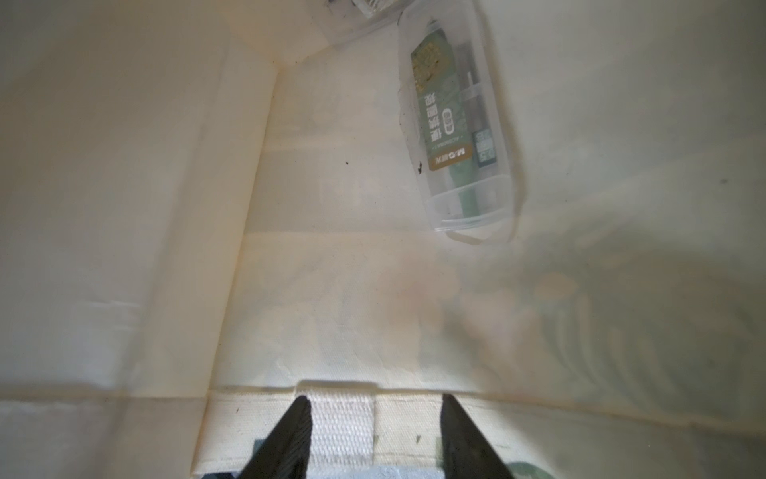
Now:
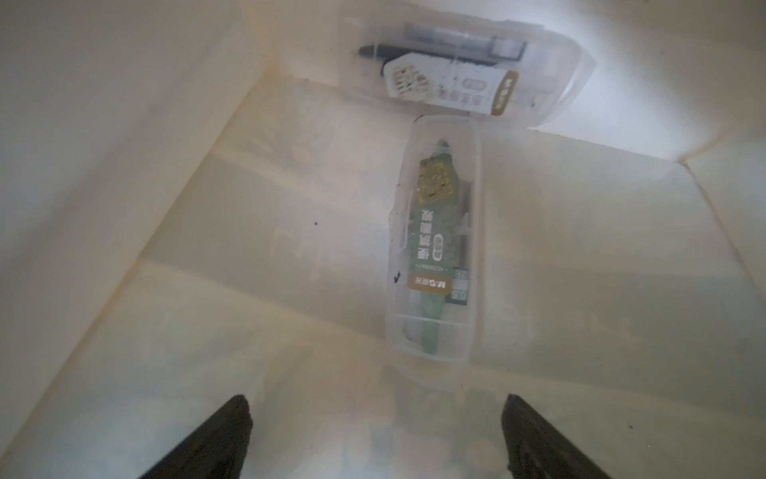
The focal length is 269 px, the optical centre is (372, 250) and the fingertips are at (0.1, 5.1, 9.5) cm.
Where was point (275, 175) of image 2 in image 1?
[308, 143]
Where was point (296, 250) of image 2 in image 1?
[338, 189]
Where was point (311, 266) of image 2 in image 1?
[353, 196]
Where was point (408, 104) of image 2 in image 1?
[387, 13]
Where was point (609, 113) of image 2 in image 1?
out of view
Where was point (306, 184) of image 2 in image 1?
[331, 138]
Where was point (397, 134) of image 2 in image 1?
[390, 47]
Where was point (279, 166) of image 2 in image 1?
[308, 135]
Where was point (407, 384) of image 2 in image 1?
[463, 257]
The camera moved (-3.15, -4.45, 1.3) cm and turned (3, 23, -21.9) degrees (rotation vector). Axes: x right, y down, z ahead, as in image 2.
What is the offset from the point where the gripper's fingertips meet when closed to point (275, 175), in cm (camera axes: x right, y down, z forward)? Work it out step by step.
Same point in image 1: (308, 143)
Lens distortion: small
Without the rotation = (308, 143) rotated by (-3, -23, 21.9) degrees = (234, 103)
Disparity in y = 103 - 175 = -72 px
Pixels from centre = 103 - 250 = -147 px
Depth = (focal length * move down - pixels from centre * move ahead) / disparity = (269 * (-4.45) - (-147) * 1.3) / (-72) = (-1197.05 - (-191.1)) / (-72) = -1005.95 / (-72) = 14.0 cm
Right of the camera: about -5.0 cm
Down from the camera: about -3.7 cm
From the fingertips = (right, down, depth) - fingertips = (-5.0, -3.7, 14.0) - (0.1, 5.1, 9.5) = (-5.1, -8.8, 4.5) cm
Is that point where the fingertips would close? no
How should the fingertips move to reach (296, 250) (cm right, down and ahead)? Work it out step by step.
Same point in image 1: (338, 189)
Lens distortion: small
Without the rotation = (338, 189) rotated by (-3, -23, 21.9) degrees = (247, 166)
Disparity in y = 166 - 250 = -84 px
Pixels from centre = 166 - 250 = -84 px
Depth = (focal length * move down - pixels from centre * move ahead) / disparity = (269 * (-4.45) - (-84) * 1.3) / (-84) = (-1197.05 - (-109.2)) / (-84) = -1087.85 / (-84) = 13.0 cm
Right of the camera = (x - centre x) * depth / focal length = (296 - 372) * 13.0 / 269 = -3.7 cm
Down from the camera = (y - centre y) * depth / focal length = (250 - 250) * 13.0 / 269 = 0.0 cm
From the fingertips = (right, down, depth) - fingertips = (-3.7, 0.0, 13.0) - (0.1, 5.1, 9.5) = (-3.8, -5.1, 3.5) cm
Is that point where the fingertips would close? no
